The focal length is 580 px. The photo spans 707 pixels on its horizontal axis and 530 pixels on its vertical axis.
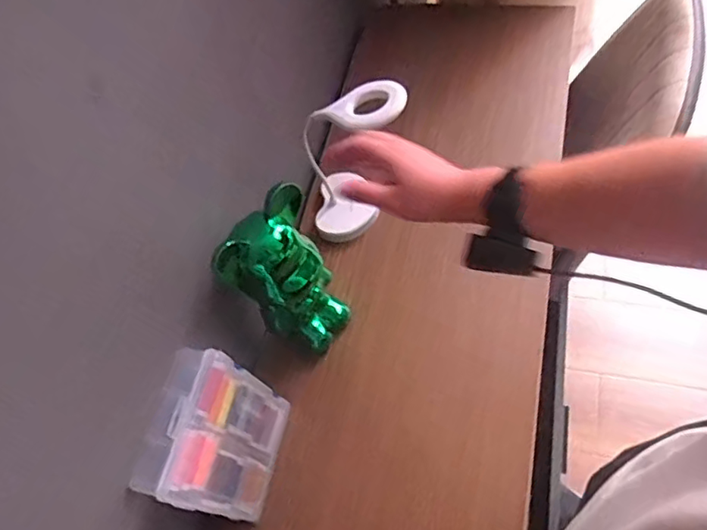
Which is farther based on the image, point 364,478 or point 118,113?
point 118,113

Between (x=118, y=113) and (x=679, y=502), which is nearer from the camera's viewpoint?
(x=679, y=502)

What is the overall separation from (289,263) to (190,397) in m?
0.195

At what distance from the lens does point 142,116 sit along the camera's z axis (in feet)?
3.349

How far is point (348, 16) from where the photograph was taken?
116.5 centimetres

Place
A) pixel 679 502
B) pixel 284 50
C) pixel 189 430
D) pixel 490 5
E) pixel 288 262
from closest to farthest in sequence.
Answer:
pixel 679 502 → pixel 189 430 → pixel 288 262 → pixel 490 5 → pixel 284 50

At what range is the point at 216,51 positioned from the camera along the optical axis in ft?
4.007

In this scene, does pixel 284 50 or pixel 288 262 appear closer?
pixel 288 262

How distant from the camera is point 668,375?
53.19 inches

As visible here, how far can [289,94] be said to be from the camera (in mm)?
1299

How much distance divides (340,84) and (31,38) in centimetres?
60.8

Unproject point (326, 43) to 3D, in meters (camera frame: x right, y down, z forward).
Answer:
(-0.057, -0.471, 1.222)

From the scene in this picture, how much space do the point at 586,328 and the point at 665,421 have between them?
0.282 meters

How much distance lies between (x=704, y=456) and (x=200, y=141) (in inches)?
36.95

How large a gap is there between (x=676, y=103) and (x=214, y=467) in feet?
2.332

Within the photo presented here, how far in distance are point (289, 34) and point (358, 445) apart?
0.843 m

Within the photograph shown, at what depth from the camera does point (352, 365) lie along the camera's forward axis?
92.3 cm

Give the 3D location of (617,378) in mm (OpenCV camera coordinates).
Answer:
(633, 274, 1391)

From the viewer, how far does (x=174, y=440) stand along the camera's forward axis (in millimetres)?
591

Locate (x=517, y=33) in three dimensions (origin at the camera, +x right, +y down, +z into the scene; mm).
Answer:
(294, -416, 1039)

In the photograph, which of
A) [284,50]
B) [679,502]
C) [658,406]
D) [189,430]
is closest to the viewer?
[679,502]

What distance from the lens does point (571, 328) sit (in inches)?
54.10

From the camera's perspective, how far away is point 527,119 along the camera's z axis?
106.1cm
